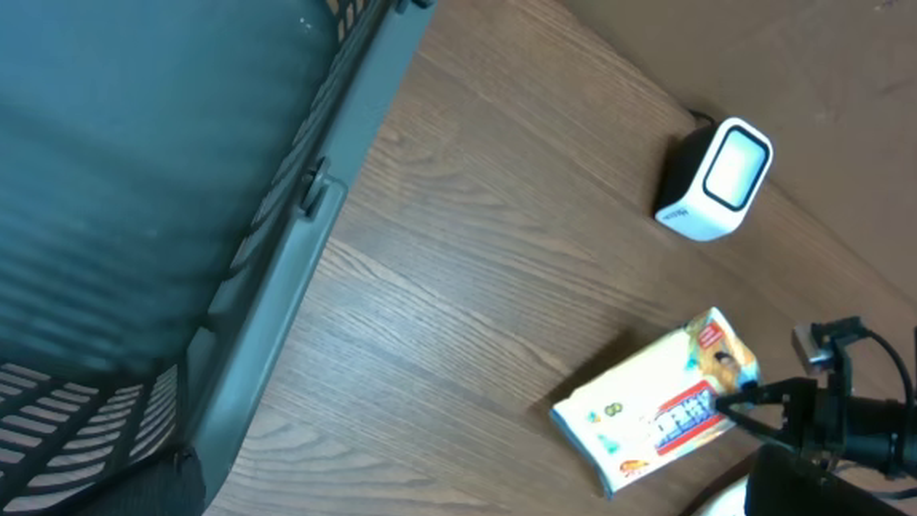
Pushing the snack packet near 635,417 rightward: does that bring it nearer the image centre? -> No
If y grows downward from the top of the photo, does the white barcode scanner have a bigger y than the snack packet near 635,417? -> No
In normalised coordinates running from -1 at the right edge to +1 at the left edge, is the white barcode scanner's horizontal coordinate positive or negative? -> Negative
